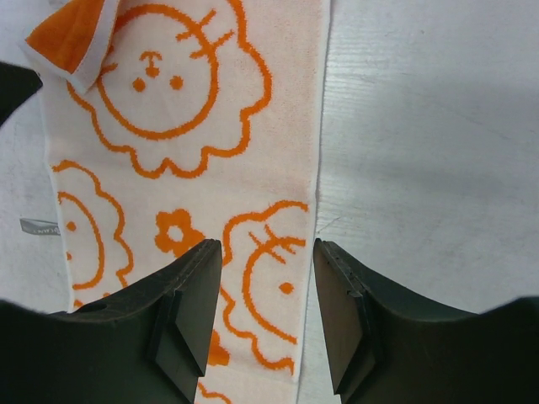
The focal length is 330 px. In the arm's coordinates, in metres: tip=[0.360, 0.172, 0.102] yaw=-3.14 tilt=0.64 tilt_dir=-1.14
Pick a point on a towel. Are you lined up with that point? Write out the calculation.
Towel: pixel (185, 127)
Spot straight below the gripper: (303, 189)
Error right in the image ~ -0.092 m
Error up in the image ~ 0.041 m
Image right, in the arm's axes = (cos(yaw), sin(yaw)) = (cos(-3.14), sin(-3.14)) = (-1.000, -0.002)
Image up, in the arm's axes = (-sin(yaw), cos(yaw)) = (0.002, -1.000)
Move = error right * image right + error up * image up = -0.092 * (-1.000, -0.002) + 0.041 * (0.002, -1.000) = (0.092, -0.041) m
New position = tip + move = (0.360, 0.172) + (0.092, -0.041) = (0.452, 0.131) m
Distance to move = sqrt(0.092**2 + (-0.041)**2) = 0.101 m
Lined up (within 0.02 m)? 0.101 >= 0.02, so no
